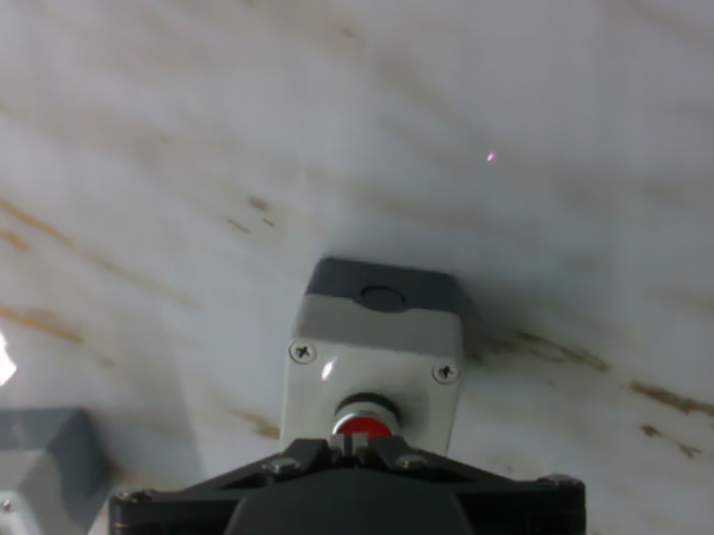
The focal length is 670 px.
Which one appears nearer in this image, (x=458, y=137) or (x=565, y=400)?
(x=458, y=137)

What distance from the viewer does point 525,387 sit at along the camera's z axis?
381 millimetres

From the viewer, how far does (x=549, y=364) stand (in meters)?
0.38

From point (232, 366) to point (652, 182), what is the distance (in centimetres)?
24.3

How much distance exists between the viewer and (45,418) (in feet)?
1.28

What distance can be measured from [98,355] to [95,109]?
0.446 feet

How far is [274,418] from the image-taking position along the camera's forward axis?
15.32 inches

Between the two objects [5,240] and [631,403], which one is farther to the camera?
[631,403]

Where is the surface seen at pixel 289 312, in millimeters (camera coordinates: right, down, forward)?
(-37, 25, 366)

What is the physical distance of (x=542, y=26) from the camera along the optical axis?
1.031 ft

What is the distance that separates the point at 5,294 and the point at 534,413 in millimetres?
300

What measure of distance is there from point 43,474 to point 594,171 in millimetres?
328

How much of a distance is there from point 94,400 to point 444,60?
10.52 inches

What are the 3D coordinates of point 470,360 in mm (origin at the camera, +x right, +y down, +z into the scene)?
(64, 52, 375)

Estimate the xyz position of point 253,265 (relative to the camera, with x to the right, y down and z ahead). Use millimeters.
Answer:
(-55, -1, 357)

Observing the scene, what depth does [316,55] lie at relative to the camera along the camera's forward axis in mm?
320

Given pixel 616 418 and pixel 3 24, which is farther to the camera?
pixel 616 418

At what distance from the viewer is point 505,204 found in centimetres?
34.4

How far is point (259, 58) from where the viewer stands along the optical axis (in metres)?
0.32

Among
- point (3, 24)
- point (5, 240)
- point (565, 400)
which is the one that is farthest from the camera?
point (565, 400)

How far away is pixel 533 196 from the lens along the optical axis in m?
0.34

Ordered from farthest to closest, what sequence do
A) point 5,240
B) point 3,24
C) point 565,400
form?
1. point 565,400
2. point 5,240
3. point 3,24

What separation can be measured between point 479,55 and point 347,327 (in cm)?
14.5
